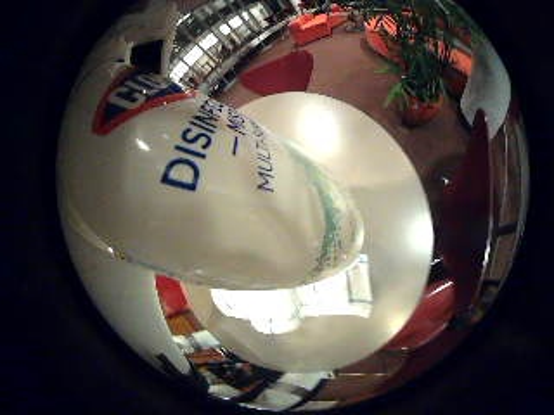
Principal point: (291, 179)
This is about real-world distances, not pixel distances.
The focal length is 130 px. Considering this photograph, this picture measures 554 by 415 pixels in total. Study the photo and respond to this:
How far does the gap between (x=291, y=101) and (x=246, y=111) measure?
19.6 cm

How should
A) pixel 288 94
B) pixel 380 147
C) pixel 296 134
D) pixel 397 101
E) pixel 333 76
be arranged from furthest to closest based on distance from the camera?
pixel 333 76 > pixel 397 101 > pixel 288 94 > pixel 296 134 > pixel 380 147

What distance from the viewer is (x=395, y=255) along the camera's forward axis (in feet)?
0.465

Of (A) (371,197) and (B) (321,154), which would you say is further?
(B) (321,154)

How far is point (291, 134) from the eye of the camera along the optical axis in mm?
307

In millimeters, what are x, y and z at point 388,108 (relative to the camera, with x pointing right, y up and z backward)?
(905, 637, -994)

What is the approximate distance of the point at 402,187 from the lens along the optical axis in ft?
0.556

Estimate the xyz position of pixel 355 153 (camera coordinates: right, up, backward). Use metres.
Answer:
(0.112, 0.039, -0.224)

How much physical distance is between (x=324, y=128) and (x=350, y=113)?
0.223 feet

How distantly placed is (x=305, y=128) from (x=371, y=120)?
0.476 ft

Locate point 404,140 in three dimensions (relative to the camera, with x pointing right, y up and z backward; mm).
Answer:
(905, 275, -855)

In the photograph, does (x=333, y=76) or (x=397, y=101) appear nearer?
(x=397, y=101)

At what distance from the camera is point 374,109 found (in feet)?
3.455

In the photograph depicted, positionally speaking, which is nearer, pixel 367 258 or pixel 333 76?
pixel 367 258

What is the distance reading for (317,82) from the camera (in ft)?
5.050

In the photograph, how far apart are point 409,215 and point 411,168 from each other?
0.252ft

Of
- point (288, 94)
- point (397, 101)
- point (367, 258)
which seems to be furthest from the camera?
point (397, 101)

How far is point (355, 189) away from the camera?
20.4 centimetres

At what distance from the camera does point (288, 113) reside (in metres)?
0.340

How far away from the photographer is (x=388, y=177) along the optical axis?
185 millimetres

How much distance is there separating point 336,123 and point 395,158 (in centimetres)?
13.7

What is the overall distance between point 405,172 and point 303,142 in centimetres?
20.7

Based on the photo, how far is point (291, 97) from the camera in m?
0.359
